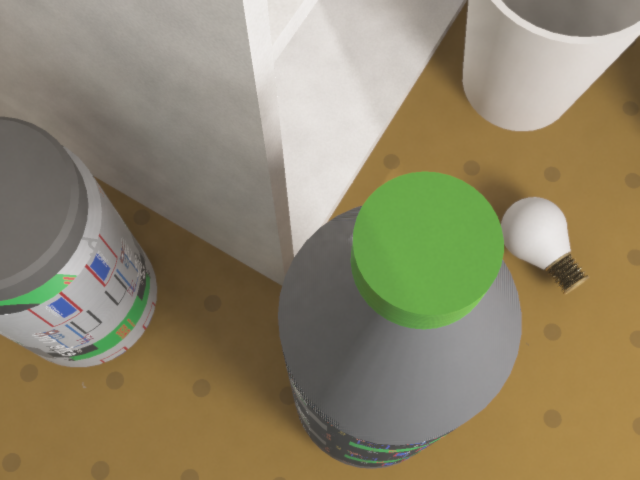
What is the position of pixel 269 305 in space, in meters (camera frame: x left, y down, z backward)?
(0.023, 0.030, -0.374)

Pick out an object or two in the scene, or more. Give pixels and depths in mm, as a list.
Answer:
- bottle [411, 282]: 162 mm

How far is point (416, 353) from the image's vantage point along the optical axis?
18.8 cm

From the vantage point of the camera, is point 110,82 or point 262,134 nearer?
point 262,134

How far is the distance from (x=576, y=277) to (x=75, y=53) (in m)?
0.23

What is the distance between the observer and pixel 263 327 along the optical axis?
1.218 feet

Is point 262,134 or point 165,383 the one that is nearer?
point 262,134

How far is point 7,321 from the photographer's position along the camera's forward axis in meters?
0.28

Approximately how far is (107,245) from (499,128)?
20.6 cm

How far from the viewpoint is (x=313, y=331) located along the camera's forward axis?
0.675 feet

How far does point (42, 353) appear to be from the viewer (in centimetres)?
33.3

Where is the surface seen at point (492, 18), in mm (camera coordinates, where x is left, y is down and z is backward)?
(-67, -86, -321)

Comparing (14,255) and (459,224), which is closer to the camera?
(459,224)

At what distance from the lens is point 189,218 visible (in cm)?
36.2

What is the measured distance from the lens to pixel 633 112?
0.41m

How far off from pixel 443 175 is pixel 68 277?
148 mm

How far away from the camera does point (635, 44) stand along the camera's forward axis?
16.40 inches
